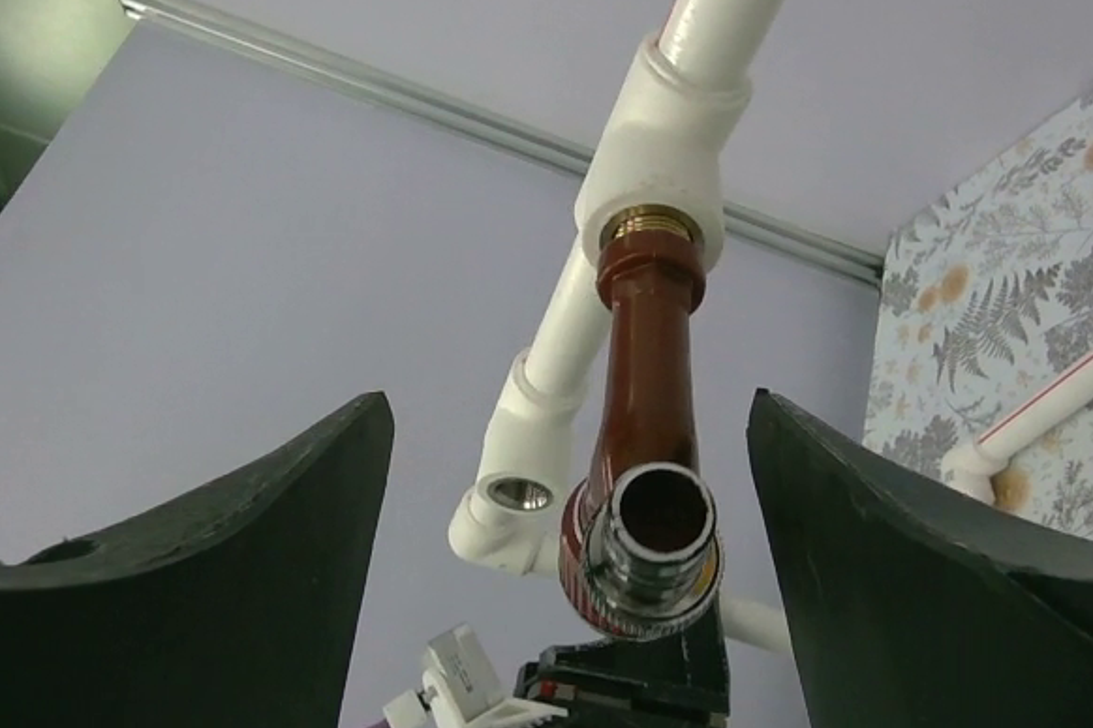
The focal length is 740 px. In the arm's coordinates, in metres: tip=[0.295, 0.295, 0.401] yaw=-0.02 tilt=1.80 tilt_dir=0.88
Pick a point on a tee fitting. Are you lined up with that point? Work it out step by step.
Tee fitting: pixel (667, 137)
Going straight down, the gripper lands at: (610, 428)
Gap right in the image: about 0.063 m
Gap up in the image: about 0.051 m
Image right, in the arm's axes = (cos(yaw), sin(yaw)) = (cos(-0.02), sin(-0.02)) = (1.000, -0.020)
Image up, in the arm's axes = (-sin(yaw), cos(yaw)) = (0.020, 1.000)
Move = gap right * image right + gap up * image up = 0.063 * (1.000, -0.020) + 0.051 * (0.020, 1.000) = (0.064, 0.050) m
Target = tip + move = (0.295, 0.295) + (0.064, 0.050) = (0.359, 0.345) m
Distance to move = sqrt(0.064^2 + 0.050^2) = 0.081 m
Lined up (within 0.02 m)? 0.081 >= 0.02, so no
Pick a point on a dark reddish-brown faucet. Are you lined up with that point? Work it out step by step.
Dark reddish-brown faucet: pixel (648, 383)
Going straight down, the gripper lands at: (610, 428)
Gap right in the image: about 0.011 m
Gap up in the image: about 0.003 m
Image right, in the arm's axes = (cos(yaw), sin(yaw)) = (cos(-0.02), sin(-0.02)) = (1.000, -0.020)
Image up, in the arm's axes = (-sin(yaw), cos(yaw)) = (0.020, 1.000)
Move = gap right * image right + gap up * image up = 0.011 * (1.000, -0.020) + 0.003 * (0.020, 1.000) = (0.011, 0.003) m
Target = tip + move = (0.295, 0.295) + (0.011, 0.003) = (0.306, 0.298) m
Distance to move = sqrt(0.011^2 + 0.003^2) = 0.011 m
Lined up (within 0.02 m)? 0.011 < 0.02, so yes
